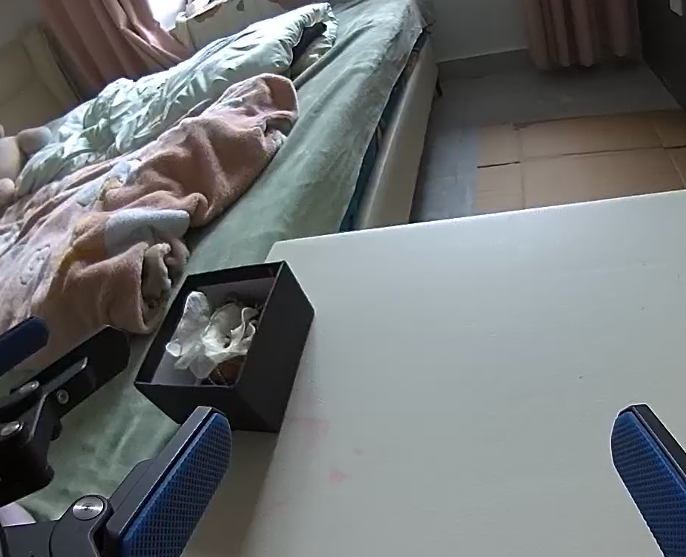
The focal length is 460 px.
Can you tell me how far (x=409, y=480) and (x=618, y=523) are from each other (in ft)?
0.402

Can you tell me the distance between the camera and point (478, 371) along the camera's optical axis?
0.925ft

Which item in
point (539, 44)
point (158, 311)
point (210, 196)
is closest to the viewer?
point (158, 311)

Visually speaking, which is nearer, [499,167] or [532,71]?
[499,167]

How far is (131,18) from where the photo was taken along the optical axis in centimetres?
169.8

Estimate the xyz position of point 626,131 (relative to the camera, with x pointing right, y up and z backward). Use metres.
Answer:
(0.800, 0.434, -1.084)

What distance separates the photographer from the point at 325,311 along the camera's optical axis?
1.246 ft

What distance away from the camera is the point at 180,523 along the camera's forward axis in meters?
0.084

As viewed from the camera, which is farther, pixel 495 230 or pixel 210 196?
pixel 210 196

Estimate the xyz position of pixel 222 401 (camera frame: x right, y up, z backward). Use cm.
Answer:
(-8.2, -8.0, -29.0)

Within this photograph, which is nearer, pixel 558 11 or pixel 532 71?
pixel 558 11

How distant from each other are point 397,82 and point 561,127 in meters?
0.538

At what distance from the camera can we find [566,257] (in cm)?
31.5

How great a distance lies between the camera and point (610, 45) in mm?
1303

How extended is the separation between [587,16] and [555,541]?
64.06 inches

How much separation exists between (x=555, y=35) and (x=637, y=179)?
2.352 feet

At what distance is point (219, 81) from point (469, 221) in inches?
28.45

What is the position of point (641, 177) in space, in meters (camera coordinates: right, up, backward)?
(0.731, 0.257, -0.937)

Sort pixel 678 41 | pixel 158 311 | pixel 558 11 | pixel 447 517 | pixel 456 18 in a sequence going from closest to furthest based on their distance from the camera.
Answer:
pixel 447 517
pixel 158 311
pixel 678 41
pixel 558 11
pixel 456 18

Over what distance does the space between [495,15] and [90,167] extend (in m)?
1.466

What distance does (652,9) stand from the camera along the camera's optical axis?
1.065 meters

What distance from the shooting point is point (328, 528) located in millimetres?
245

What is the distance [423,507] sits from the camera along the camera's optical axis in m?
0.233
